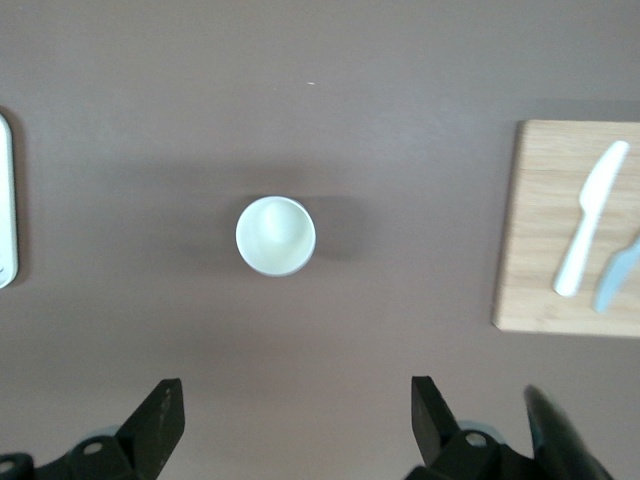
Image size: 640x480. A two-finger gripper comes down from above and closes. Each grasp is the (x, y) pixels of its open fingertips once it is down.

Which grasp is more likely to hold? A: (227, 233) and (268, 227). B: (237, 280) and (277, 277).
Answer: A

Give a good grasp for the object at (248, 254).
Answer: [[234, 231], [314, 258]]

